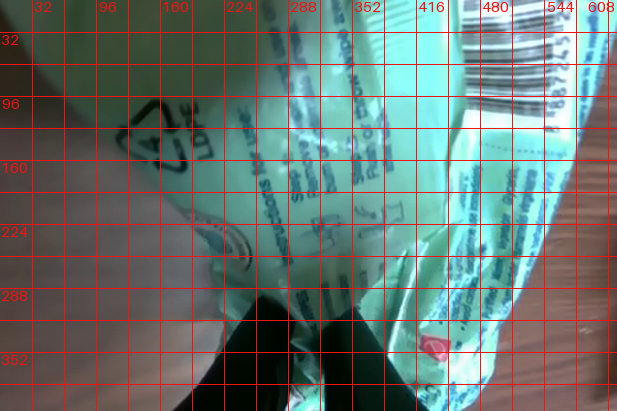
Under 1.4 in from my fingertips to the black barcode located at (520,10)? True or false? False.
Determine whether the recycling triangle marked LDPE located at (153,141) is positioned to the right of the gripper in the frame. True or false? False.
